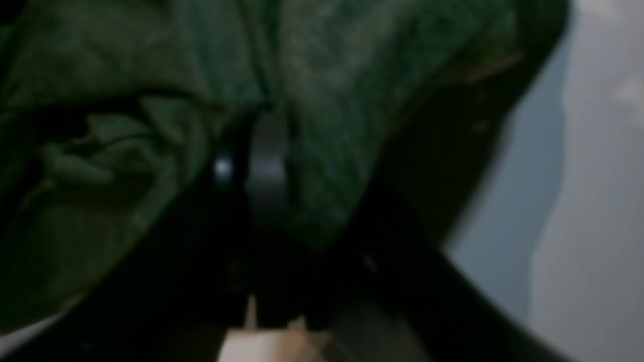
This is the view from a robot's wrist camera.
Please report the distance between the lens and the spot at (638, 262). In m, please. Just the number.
0.093
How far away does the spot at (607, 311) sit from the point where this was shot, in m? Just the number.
0.096
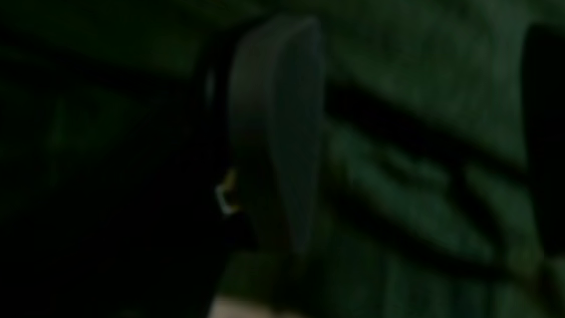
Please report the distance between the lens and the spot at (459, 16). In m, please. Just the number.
0.184
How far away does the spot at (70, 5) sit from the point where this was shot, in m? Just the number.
0.256
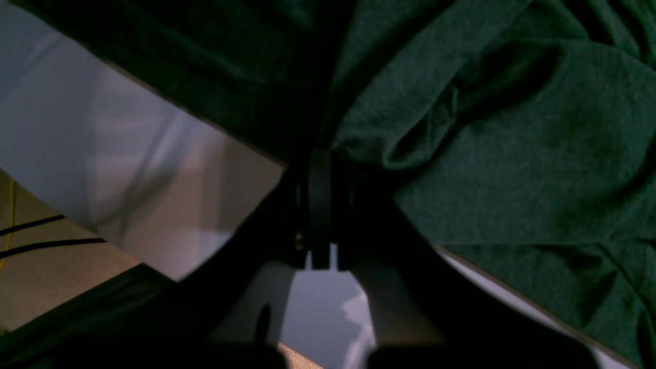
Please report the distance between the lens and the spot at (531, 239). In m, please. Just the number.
0.158
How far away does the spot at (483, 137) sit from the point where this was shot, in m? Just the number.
0.150
